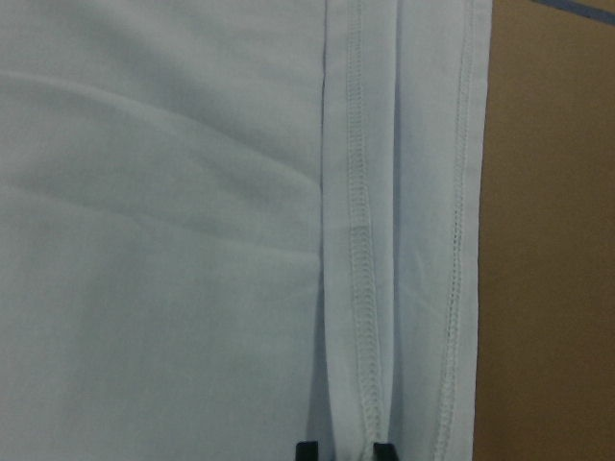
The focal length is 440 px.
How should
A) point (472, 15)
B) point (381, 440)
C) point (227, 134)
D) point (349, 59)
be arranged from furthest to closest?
1. point (472, 15)
2. point (349, 59)
3. point (227, 134)
4. point (381, 440)

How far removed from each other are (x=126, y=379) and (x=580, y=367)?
0.191 m

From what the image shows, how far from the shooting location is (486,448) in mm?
179

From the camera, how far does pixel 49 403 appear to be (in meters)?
0.159

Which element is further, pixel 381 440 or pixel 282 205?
pixel 282 205

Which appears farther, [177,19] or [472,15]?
[472,15]

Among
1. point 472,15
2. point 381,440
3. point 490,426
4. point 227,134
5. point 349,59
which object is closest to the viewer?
point 381,440

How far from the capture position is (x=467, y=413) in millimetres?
180

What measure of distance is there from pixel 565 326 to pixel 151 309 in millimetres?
181

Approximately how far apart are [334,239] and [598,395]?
13.4cm

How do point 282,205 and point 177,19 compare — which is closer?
point 282,205

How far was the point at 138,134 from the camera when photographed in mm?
198

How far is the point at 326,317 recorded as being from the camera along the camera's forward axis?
0.182 metres

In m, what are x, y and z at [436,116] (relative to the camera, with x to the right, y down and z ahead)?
(0.065, -0.057, 0.226)

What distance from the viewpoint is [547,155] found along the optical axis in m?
0.232

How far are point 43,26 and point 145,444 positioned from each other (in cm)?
19.2

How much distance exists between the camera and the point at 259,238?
0.628 feet

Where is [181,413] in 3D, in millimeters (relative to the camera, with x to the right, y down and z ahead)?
(-47, 69, 165)

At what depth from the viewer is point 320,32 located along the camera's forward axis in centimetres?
23.3

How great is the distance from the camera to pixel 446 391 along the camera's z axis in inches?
7.08

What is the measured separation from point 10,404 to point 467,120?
0.768 ft

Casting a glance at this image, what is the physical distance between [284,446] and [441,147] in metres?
0.153

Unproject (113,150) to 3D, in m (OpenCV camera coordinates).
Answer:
(-0.085, -0.034, 0.194)
